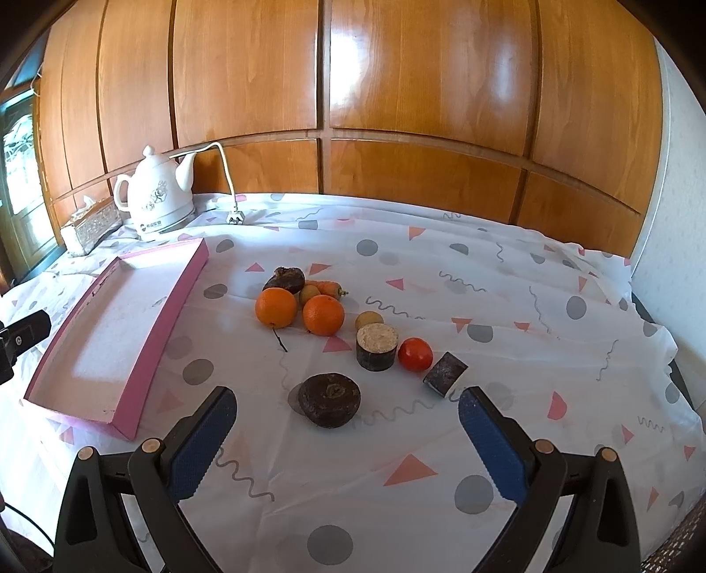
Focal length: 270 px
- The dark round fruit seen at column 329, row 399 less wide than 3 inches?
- Yes
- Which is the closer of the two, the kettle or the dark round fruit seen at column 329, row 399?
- The dark round fruit
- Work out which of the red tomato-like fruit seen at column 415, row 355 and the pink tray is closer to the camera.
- The red tomato-like fruit
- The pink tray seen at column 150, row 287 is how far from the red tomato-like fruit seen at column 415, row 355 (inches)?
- 13.6 inches
